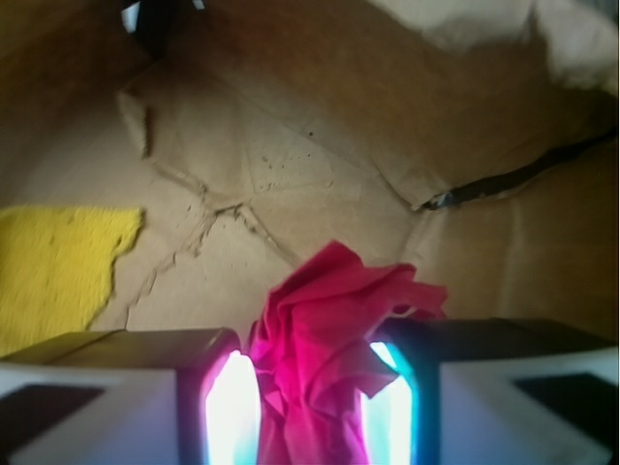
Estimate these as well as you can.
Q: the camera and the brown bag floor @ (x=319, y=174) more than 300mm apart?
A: no
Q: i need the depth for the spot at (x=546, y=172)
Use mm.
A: around 92mm
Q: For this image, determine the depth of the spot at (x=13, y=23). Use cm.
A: around 9.4cm
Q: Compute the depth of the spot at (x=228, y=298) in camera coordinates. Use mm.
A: around 147mm
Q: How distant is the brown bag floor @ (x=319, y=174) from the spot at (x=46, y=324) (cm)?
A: around 14.1cm
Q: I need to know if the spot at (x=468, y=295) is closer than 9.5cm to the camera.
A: no
